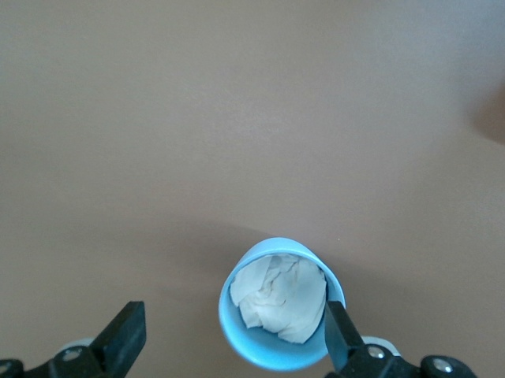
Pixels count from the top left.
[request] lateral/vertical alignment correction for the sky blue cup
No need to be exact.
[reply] right by 1 centimetre; down by 5 centimetres
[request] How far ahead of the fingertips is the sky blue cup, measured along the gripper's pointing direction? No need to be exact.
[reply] approx. 4 centimetres
